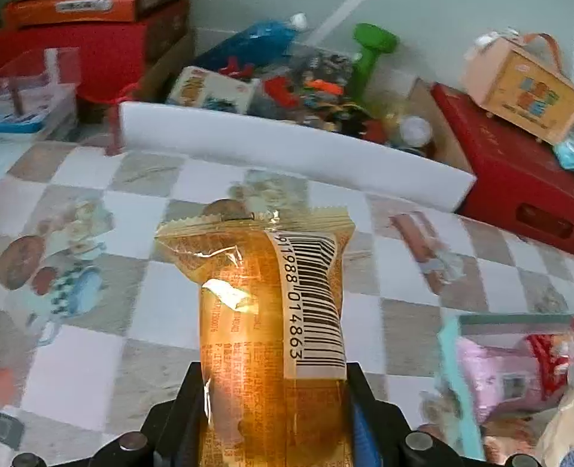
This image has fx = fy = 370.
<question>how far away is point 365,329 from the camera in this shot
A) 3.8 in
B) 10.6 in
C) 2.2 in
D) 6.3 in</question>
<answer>B</answer>
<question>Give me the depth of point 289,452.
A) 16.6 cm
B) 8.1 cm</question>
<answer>B</answer>
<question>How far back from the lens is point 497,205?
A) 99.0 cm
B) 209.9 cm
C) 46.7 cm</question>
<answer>C</answer>
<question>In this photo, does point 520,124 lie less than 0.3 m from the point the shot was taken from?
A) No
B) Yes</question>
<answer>A</answer>
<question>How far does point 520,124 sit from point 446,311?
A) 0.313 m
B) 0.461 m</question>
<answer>B</answer>
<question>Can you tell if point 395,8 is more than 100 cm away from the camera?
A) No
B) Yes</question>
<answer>A</answer>
